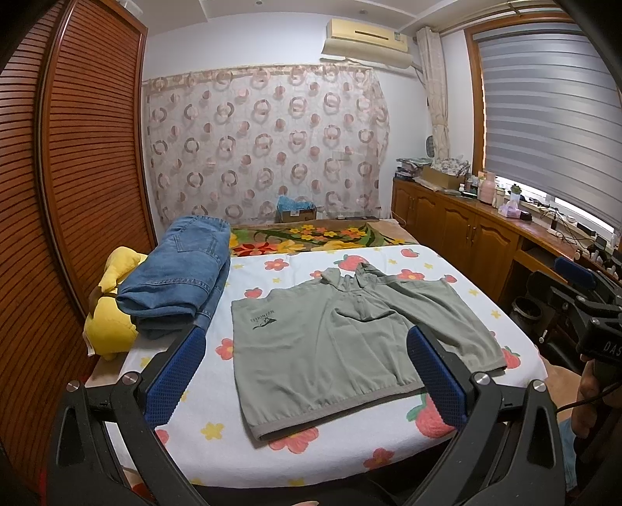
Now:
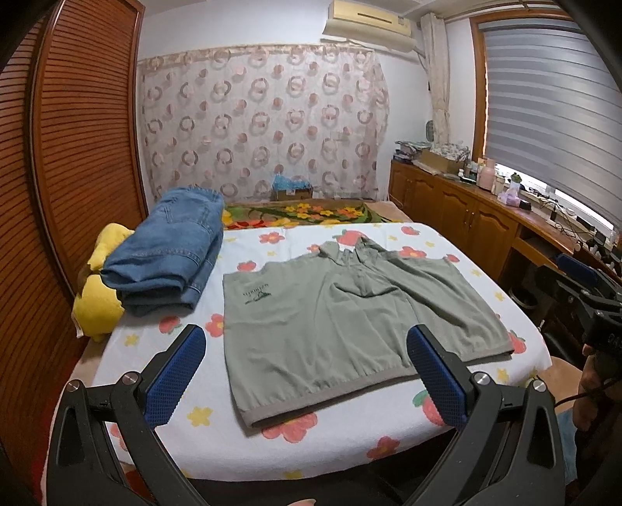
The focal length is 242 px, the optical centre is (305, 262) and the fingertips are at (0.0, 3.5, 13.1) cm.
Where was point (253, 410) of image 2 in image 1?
[260, 425]
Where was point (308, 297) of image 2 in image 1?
[311, 323]
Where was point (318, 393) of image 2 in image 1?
[320, 409]
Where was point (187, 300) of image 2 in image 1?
[198, 325]
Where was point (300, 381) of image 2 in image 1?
[303, 400]
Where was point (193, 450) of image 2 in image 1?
[205, 460]
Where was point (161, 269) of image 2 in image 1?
[173, 297]
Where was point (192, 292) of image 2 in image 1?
[203, 318]
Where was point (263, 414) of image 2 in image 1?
[270, 428]
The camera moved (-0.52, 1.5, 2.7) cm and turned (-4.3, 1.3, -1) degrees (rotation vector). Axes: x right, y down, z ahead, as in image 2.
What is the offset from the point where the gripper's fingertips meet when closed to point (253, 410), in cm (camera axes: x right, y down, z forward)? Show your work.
Same point in image 1: (260, 425)
Lens distortion: too large to triangulate
Depth ≈ 18.0 cm
Right of the camera ≈ -4.6 cm
Down from the camera ≈ 13.0 cm
Offset = (right, down, depth) − fingertips = (-4.6, 13.0, 18.0) − (0.0, 3.5, 13.1) = (-4.6, 9.5, 4.9) cm
Would the fingertips close on that exact spot? no
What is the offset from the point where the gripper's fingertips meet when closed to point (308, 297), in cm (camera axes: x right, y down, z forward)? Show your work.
Same point in image 1: (311, 323)
Lens distortion: small
Without the rotation = (311, 323) rotated by (4.3, -1.3, 1) degrees = (305, 304)
Parallax in y = 304 − 297 = 7 px, too small to triangulate
Depth ≈ 33.4 cm
Right of the camera = (x − centre x) × depth ÷ focal length = (308 − 305) × 33.4 ÷ 242 = 0.4 cm
Down from the camera = (y − centre y) × depth ÷ focal length = (297 − 262) × 33.4 ÷ 242 = 4.8 cm
Offset = (right, down, depth) − fingertips = (0.4, 4.8, 33.4) − (0.0, 3.5, 13.1) = (0.4, 1.3, 20.3) cm
Would the fingertips close on that exact spot? no
